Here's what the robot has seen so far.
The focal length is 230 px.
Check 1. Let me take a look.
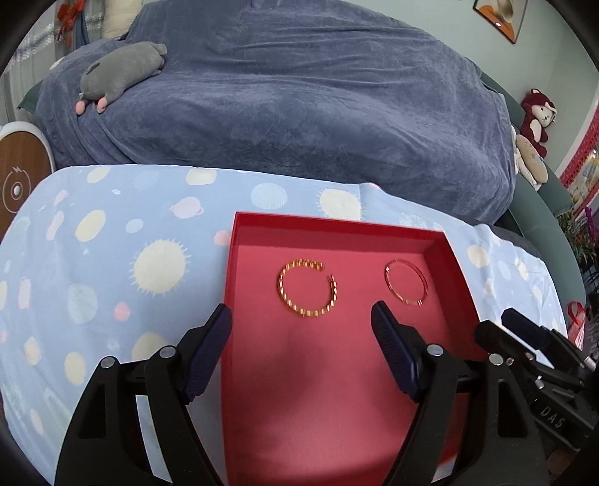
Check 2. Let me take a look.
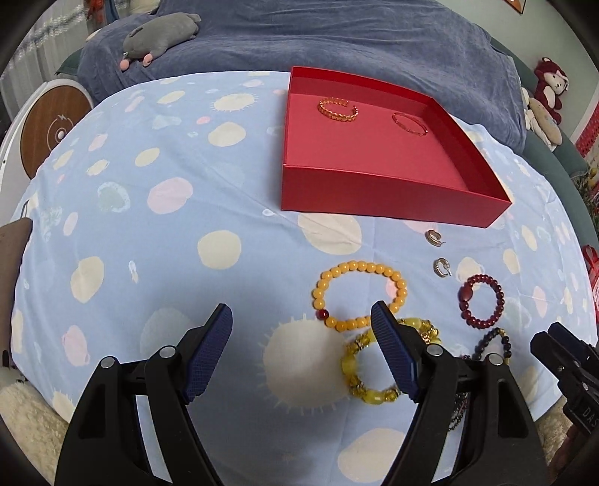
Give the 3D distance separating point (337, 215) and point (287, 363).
12.2 cm.
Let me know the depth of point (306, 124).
25.8 cm.
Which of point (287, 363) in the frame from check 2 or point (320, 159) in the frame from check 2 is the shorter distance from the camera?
Point (287, 363) in the frame from check 2.
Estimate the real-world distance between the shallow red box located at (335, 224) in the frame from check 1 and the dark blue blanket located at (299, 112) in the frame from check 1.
55.0 cm.
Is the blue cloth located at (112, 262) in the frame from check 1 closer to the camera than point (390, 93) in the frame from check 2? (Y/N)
Y.
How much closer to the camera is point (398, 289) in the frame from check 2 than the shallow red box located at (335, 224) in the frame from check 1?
5.8 cm.
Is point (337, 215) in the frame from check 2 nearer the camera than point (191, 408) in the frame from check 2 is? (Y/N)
N.
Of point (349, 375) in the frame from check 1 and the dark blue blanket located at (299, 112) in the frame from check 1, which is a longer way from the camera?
The dark blue blanket located at (299, 112) in the frame from check 1.
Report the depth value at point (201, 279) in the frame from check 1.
20.5 cm.
